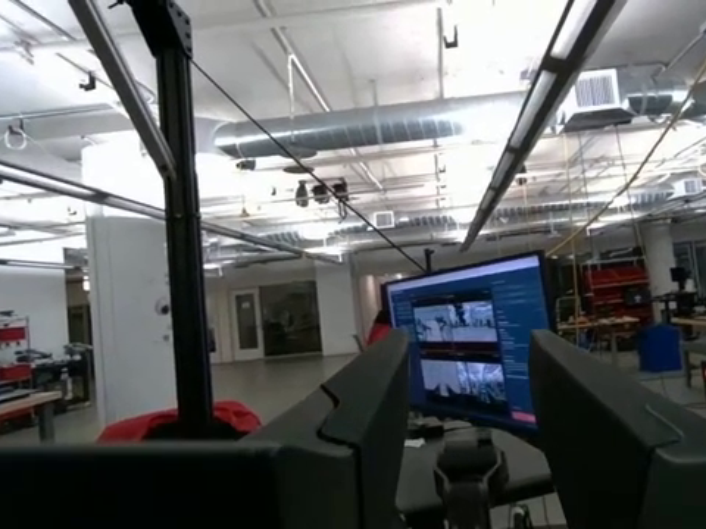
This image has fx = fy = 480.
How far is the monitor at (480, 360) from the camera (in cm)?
123.7
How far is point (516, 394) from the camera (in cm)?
114.6
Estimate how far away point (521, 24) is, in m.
3.138
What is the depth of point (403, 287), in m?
1.535
